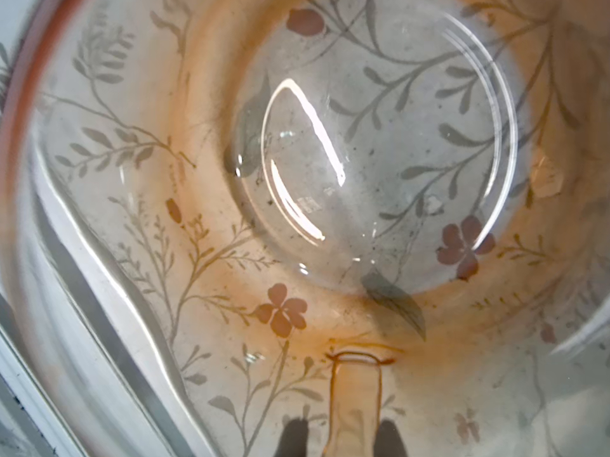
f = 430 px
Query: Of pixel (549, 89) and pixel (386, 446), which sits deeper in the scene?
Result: Pixel (549, 89)
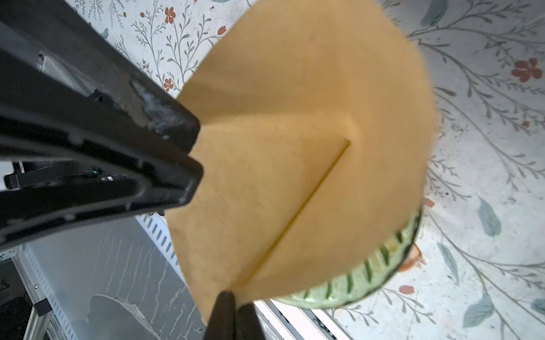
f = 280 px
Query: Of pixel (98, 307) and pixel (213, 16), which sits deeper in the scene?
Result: Pixel (98, 307)
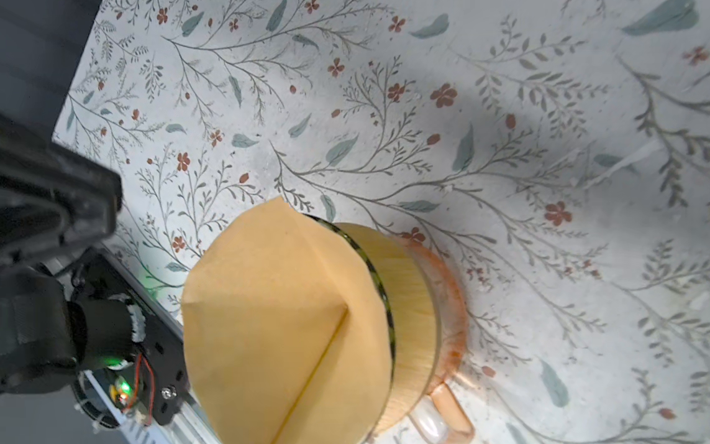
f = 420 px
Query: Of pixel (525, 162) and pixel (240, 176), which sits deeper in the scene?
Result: Pixel (240, 176)
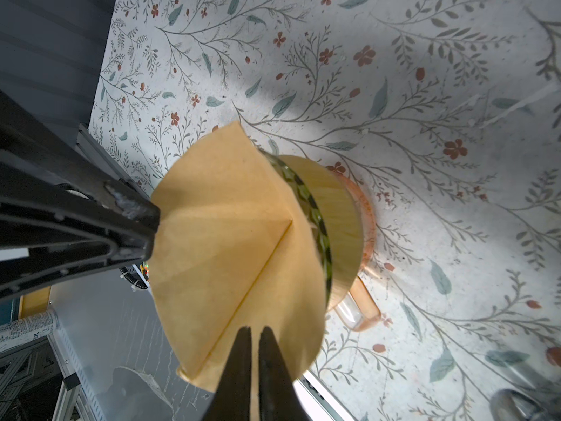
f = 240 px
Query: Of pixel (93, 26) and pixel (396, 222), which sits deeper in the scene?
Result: Pixel (93, 26)
